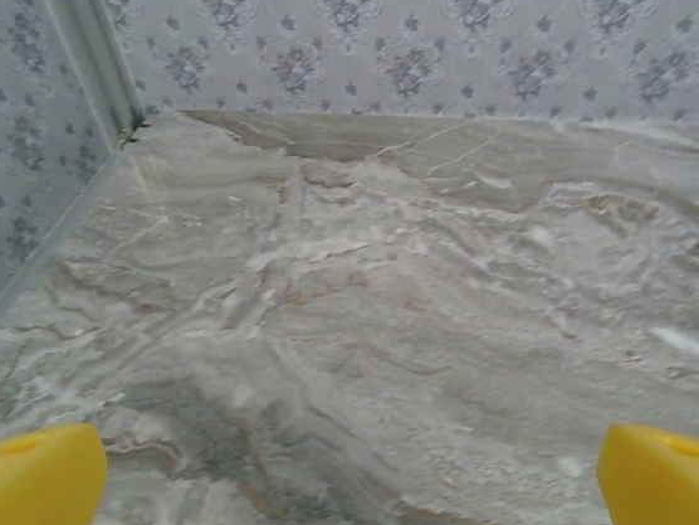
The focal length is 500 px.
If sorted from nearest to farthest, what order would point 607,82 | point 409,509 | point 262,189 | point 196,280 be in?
1. point 409,509
2. point 196,280
3. point 262,189
4. point 607,82

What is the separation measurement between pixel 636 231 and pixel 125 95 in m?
0.512

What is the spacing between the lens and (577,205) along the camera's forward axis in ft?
1.270

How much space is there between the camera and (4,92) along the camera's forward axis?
1.326 ft

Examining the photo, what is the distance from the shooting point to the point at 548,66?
1.521ft

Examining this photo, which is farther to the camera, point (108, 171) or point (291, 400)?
point (108, 171)

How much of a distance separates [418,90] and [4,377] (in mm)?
422

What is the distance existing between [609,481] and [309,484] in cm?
18.0

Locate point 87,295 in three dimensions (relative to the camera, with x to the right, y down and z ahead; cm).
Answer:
(-18.4, 2.3, 34.1)

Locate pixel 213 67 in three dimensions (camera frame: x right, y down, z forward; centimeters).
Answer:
(-14.1, -20.2, 50.8)

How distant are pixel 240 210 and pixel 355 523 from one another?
25.2 cm

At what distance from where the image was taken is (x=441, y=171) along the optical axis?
1.391 feet

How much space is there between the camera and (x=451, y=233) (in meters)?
0.370

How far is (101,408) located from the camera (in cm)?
27.9

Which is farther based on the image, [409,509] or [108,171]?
[108,171]

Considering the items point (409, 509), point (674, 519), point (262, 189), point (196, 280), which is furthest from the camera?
point (262, 189)

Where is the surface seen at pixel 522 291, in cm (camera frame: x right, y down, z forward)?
(11.4, 1.9, 32.7)

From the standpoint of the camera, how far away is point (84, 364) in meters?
0.300

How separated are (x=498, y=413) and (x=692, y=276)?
0.584 feet

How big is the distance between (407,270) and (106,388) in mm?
206

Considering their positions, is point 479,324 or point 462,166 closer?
point 479,324

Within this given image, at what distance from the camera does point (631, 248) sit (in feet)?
1.154

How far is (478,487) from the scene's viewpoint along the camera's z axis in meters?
0.241
